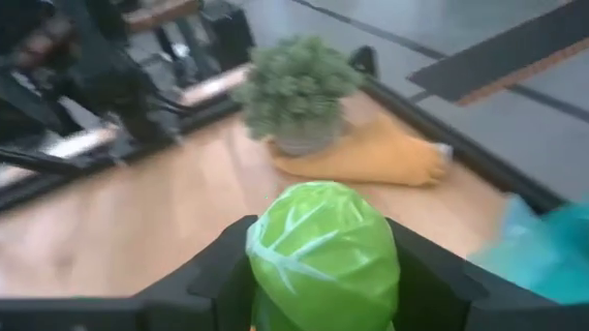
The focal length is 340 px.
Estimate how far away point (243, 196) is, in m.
0.439
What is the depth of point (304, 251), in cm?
8.0
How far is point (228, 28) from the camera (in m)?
2.246
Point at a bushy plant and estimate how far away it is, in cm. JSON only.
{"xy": [301, 76], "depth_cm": 36.3}
